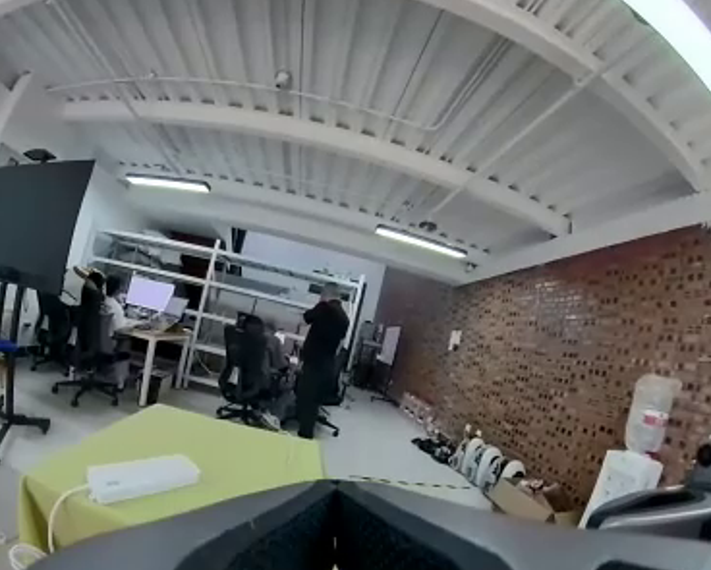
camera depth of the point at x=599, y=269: 2.29 m
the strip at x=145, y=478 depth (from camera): 0.38 m
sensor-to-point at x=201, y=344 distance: 3.36 m
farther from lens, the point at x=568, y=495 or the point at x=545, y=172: the point at x=545, y=172
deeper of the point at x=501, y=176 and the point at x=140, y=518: the point at x=501, y=176
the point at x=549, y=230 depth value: 2.90 m
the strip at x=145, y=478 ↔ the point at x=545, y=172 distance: 3.17 m
